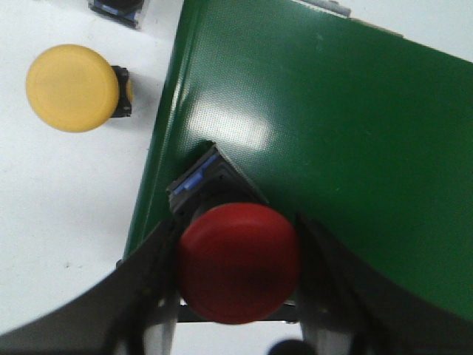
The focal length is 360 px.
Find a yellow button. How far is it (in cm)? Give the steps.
Position in the image: (72, 90)
Edge pixels: (73, 44), (73, 131)
Span in pixels = 131 − 44 = 87 px
Physical span ≈ 3.8 cm
Depth = focal length × physical span / span in pixels = 360 × 3.8 / 87 = 15.7 cm
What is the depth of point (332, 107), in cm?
18.7
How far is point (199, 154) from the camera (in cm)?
17.9
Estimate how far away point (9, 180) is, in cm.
22.9
